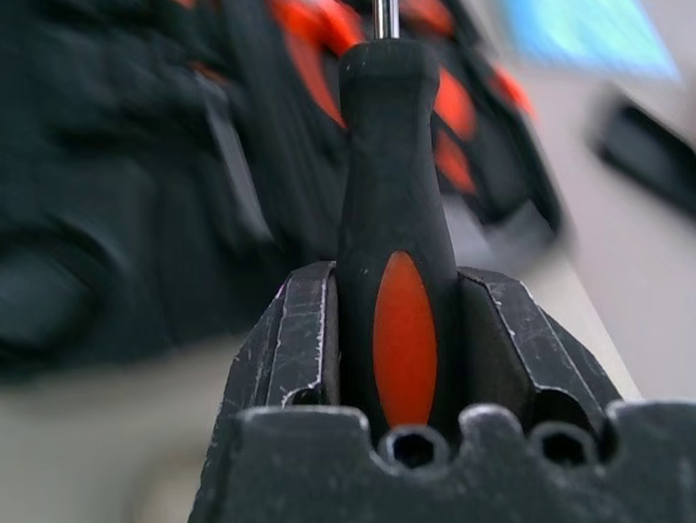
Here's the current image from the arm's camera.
Q: Tell me whether the surface at (203, 112) is closer to the camera than the surface at (393, 113). Reply YES or NO.
A: NO
Q: Of the surface at (257, 512) and the surface at (371, 391), is the latter farther from the camera? Reply YES or NO.
A: YES
Q: Kindly provide the distance between the surface at (406, 121) and the surface at (393, 113). I need it in inches.
A: 0.1
Q: How far does the surface at (388, 248) lie from the point of view of this shot in inches?
A: 3.4
Q: Work out which of the surface at (406, 121) and the surface at (597, 147) is closer to the camera.
A: surface at (406, 121)
Q: Checking: how far is the surface at (597, 147) from the surface at (203, 112) in inches?
A: 10.9
Q: How far does the surface at (257, 512) sit from the surface at (388, 248) in inches?
A: 2.0
